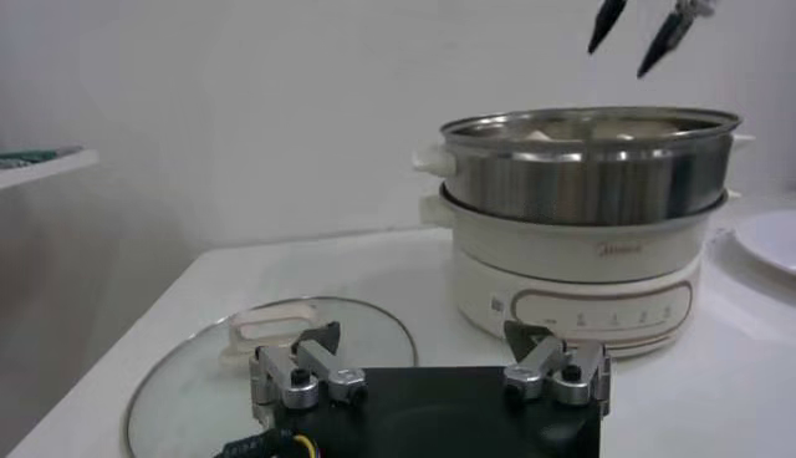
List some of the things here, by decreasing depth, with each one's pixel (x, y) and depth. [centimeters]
- glass pot lid: [195, 400]; 39.4 cm
- white electric cooker: [578, 224]; 34.8 cm
- stainless steel steamer pot: [618, 166]; 32.4 cm

